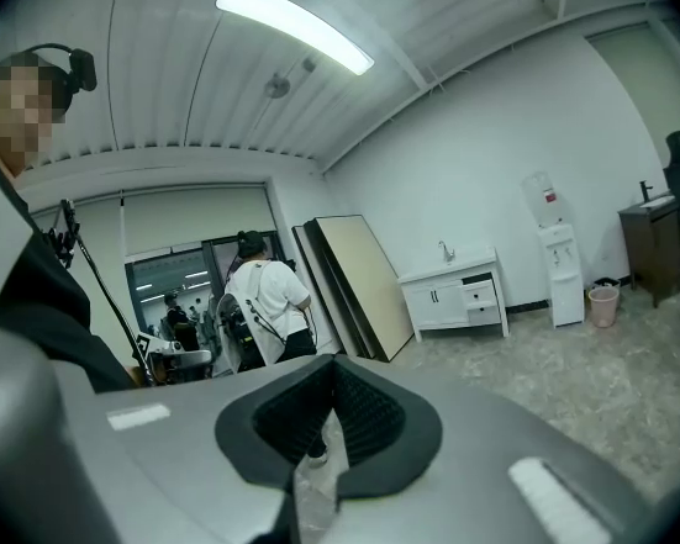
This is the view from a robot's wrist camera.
How far does the spot at pixel 183,194 lie from the point of view of this shot? Roughly is fine. Tell me briefly. 1.7 m from the camera.
How far does the spot at pixel 236,227 lie from the point of view of this shot? Roughly is fine. Tell me briefly. That's 2.1 m.
Give me the range from the camera to the spot at pixel 207,295. Roughly is fine. Tell me briefly. 1.8 m or so.
what is distance of the spot at pixel 201,370 to the camera
Roughly is fine. Tell me briefly. Roughly 0.3 m.
The spot at pixel 183,194 to the spot at pixel 201,370, how far? Roughly is fine. Tell me briefly. Around 2.3 m.
Range to the spot at pixel 209,228? Roughly is fine. Tell me briefly. Approximately 1.9 m.
